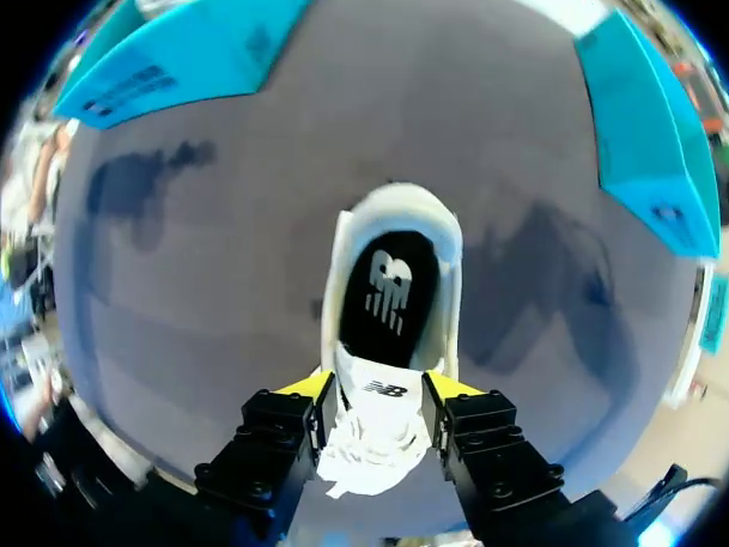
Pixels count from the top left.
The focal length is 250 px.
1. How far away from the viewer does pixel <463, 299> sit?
~21.7 centimeters
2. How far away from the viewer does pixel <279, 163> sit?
~20.4 centimeters
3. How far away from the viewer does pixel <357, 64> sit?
~18.8 centimeters
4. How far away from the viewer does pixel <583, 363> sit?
~22.7 centimeters
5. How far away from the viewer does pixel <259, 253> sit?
~21.4 centimeters
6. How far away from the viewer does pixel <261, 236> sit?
~21.2 centimeters
